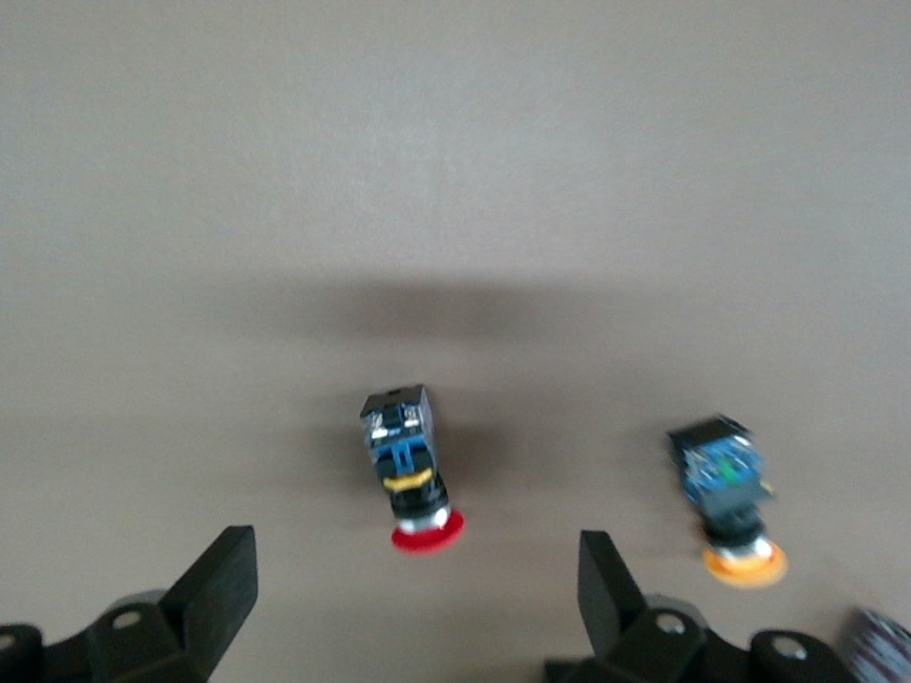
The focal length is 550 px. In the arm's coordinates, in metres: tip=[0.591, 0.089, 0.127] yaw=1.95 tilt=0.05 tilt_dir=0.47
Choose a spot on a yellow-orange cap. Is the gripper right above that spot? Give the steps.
Yellow-orange cap: pixel (746, 568)
Spot straight below the gripper: (433, 427)
Gap right in the picture: about 0.159 m
Gap up in the picture: about -0.076 m
Picture right, in the arm's axes = (cos(yaw), sin(yaw)) = (cos(1.95), sin(1.95)) = (-0.370, 0.929)
Picture up, in the arm's axes = (-sin(yaw), cos(yaw)) = (-0.929, -0.370)
Move = gap right * picture right + gap up * picture up = 0.159 * (-0.370, 0.929) + (-0.076) * (-0.929, -0.370) = (0.012, 0.176) m
Target = tip + move = (0.591, 0.089) + (0.012, 0.176) = (0.603, 0.265) m
Length of the move = sqrt(0.012^2 + 0.176^2) = 0.176 m
Lined up (within 0.02 m)? 0.176 >= 0.02, so no
